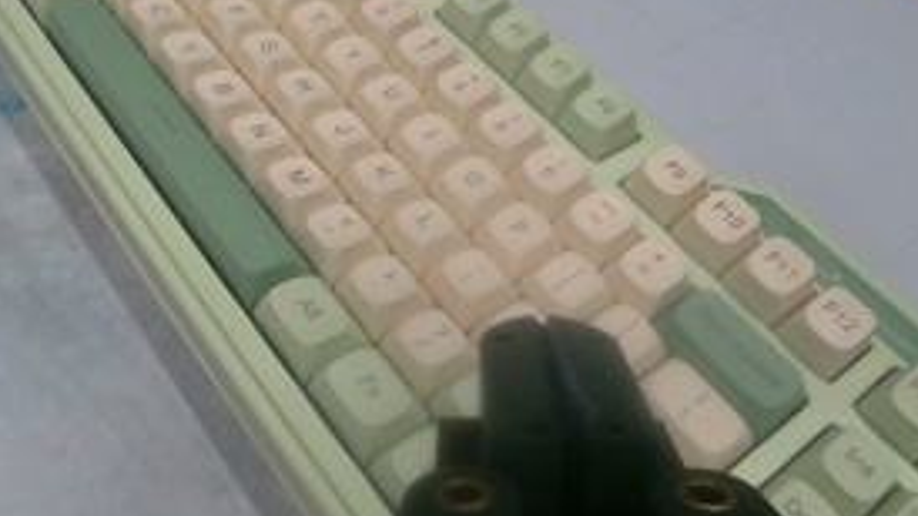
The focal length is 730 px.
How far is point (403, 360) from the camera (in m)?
0.161
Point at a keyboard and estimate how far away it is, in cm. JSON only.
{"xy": [376, 175], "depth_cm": 18.6}
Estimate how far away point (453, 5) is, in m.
0.222
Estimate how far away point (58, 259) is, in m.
0.192
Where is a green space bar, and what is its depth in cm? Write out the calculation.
Position in the image: (242, 242)
Opposite edges: (141, 164), (195, 124)
Span in pixels = sqrt((195 - 141)^2 + (164 - 124)^2) = 67 px
Real span ≈ 1.7 cm
Distance = focal length * real span / span in pixels = 730 * 1.7 / 67 = 18.5 cm
